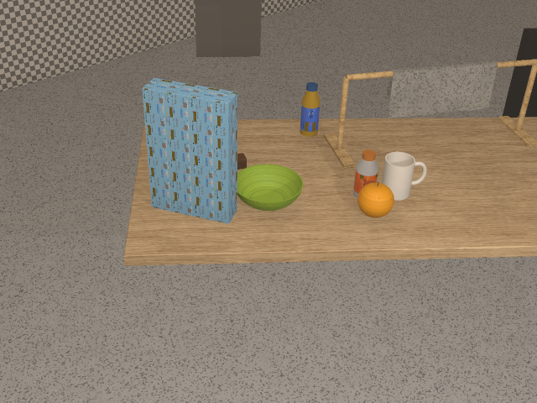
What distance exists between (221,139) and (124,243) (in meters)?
1.454

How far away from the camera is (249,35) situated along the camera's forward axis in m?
4.250

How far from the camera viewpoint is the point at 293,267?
269.5cm

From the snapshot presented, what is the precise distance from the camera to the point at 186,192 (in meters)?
1.550

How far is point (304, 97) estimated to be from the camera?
1.848 m

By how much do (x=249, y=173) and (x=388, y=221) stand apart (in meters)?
0.344

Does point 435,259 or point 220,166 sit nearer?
point 220,166

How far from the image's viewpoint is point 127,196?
3056 mm

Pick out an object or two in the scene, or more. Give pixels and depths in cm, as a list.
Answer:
- box [192, 149]: 148.0 cm
- mug [401, 174]: 161.7 cm

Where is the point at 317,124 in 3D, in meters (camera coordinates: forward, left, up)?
(1.889, -0.132, 0.207)

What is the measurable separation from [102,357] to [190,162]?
1.060 meters

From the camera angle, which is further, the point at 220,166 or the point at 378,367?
the point at 378,367

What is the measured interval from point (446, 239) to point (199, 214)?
0.550 metres

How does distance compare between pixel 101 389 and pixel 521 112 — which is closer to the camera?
pixel 521 112

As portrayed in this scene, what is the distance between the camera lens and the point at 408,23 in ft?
15.982

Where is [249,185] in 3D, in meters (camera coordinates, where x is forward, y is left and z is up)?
(1.663, 0.045, 0.037)

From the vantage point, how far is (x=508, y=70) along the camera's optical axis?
14.035 feet

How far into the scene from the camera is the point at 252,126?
193.4 cm
